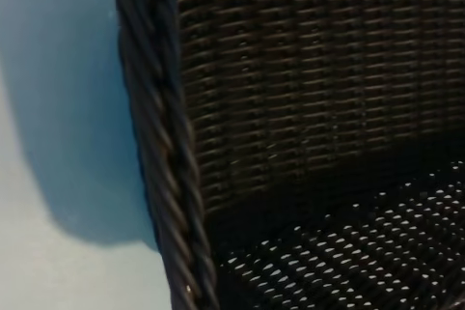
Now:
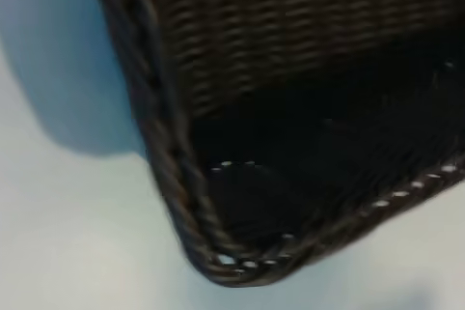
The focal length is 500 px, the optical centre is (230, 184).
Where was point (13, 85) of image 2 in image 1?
[32, 181]
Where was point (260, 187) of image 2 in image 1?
[269, 301]
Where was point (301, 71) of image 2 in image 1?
[315, 171]
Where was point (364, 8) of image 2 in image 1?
[381, 112]
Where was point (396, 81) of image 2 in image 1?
[403, 183]
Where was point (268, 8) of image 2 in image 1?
[291, 111]
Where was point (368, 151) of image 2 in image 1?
[377, 270]
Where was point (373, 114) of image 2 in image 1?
[381, 221]
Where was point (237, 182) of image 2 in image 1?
[245, 288]
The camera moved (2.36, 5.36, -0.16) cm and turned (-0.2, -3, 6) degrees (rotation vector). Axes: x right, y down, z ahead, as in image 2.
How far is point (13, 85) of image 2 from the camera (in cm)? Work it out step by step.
Match in image 1: (32, 181)
Lens distortion: small
Without the rotation = (32, 181) rotated by (0.2, 3, -6) degrees = (62, 198)
Shift in y = 198 - 85 = 113 px
Pixels from centre = 198 - 184 = 14 px
Depth = (focal length * move down - pixels from centre * move ahead) / shift = (500 * 5.36 - 14 * (-0.16)) / 113 = (2680 - (-2.24)) / 113 = 2682.24 / 113 = 23.7 cm
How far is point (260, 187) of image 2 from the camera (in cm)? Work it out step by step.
Match in image 1: (269, 301)
Lens distortion: small
Without the rotation = (269, 301) rotated by (0.2, 3, -6) degrees = (307, 294)
Shift in y = 294 - 187 = 107 px
Pixels from centre = 294 - 184 = 110 px
Depth = (focal length * move down - pixels from centre * move ahead) / shift = (500 * 5.36 - 110 * (-0.16)) / 107 = (2680 - (-17.6)) / 107 = 2697.6 / 107 = 25.2 cm
